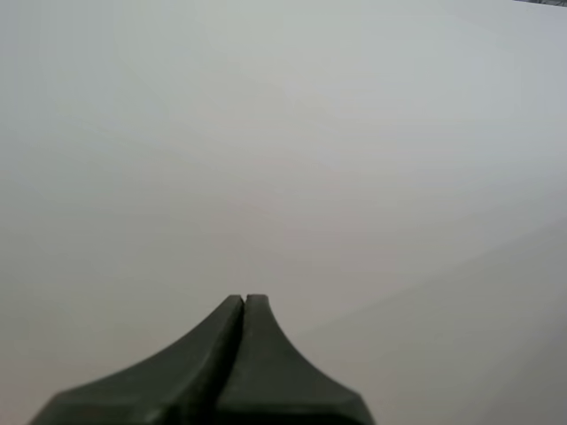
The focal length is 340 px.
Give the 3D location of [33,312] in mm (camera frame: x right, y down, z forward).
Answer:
(-389, 150, 523)

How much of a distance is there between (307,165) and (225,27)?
18.6 centimetres

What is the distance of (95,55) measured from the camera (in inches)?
16.25

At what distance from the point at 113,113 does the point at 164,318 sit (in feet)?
0.960

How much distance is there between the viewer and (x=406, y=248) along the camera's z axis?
17.38 inches

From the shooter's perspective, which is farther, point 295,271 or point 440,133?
point 295,271

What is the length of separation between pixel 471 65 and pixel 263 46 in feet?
0.780

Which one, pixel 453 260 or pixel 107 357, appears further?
pixel 107 357

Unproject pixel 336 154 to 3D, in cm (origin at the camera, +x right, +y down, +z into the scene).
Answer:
(6.1, -7.5, 41.8)

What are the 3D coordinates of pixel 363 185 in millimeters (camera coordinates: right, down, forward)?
(96, -38, 425)

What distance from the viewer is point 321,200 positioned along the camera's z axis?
435mm

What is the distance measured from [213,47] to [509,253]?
17.51 inches

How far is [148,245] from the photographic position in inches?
18.62

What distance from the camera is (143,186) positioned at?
1.477ft

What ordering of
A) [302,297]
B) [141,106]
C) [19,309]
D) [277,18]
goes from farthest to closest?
1. [19,309]
2. [302,297]
3. [141,106]
4. [277,18]

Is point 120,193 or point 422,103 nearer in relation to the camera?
point 422,103

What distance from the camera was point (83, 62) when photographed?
1.365 feet

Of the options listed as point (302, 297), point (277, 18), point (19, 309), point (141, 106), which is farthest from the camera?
point (19, 309)

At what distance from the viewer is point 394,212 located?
1.412 ft

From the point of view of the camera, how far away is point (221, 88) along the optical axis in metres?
0.411

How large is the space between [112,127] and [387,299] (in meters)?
0.424

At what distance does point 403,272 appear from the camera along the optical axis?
1.477 feet

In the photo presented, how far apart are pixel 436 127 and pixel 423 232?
0.130 meters
